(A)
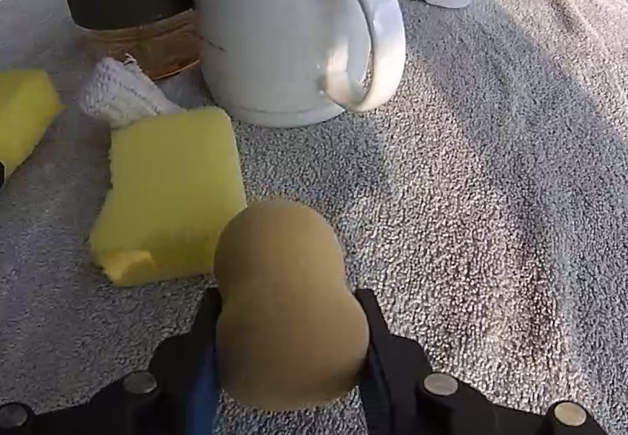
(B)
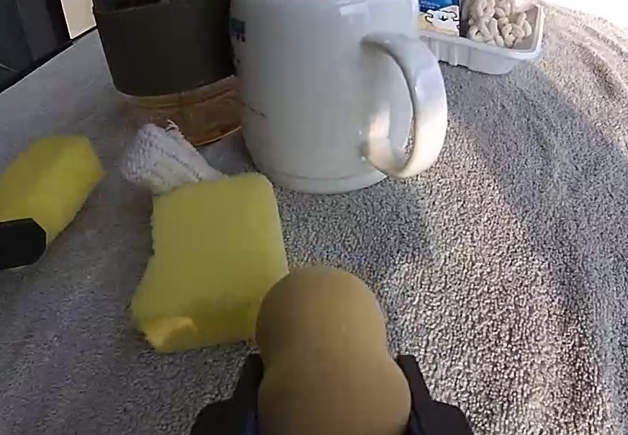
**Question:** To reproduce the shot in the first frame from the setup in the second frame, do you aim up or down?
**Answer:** down

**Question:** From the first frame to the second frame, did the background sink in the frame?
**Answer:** yes

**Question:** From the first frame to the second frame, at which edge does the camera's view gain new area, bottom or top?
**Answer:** top

